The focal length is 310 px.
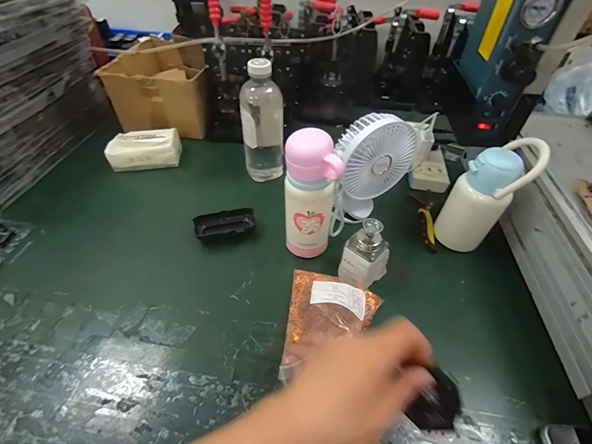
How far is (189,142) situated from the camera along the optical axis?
76.7 centimetres

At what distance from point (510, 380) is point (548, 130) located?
17.96 inches

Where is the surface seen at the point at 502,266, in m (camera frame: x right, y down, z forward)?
(0.350, 0.076, 0.519)

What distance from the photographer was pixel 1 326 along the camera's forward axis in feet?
1.416

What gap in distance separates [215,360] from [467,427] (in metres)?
0.321

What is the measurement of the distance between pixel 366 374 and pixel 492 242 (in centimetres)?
45.2

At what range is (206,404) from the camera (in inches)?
14.70

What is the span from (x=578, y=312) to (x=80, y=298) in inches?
26.85

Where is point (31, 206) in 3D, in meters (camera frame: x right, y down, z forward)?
(-0.527, -0.031, 0.612)

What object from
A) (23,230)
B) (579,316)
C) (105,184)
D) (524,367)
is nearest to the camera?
(579,316)

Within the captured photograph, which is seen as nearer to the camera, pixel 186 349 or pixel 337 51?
pixel 186 349

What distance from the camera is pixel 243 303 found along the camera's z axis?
467 mm

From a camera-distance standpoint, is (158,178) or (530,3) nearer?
(530,3)

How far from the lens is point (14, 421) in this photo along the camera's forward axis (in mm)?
355

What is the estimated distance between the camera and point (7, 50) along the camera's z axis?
0.557 m

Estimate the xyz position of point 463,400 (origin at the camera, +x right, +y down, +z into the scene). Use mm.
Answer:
(213, 226, 389)

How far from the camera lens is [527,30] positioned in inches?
16.91

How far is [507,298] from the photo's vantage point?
0.481 metres

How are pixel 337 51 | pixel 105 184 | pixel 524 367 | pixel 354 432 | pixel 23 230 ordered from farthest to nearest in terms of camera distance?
1. pixel 337 51
2. pixel 105 184
3. pixel 23 230
4. pixel 524 367
5. pixel 354 432

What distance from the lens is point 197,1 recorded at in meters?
0.880

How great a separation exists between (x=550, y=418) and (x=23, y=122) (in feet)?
3.229

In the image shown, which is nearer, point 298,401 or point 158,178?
point 298,401

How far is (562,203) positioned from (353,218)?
313mm
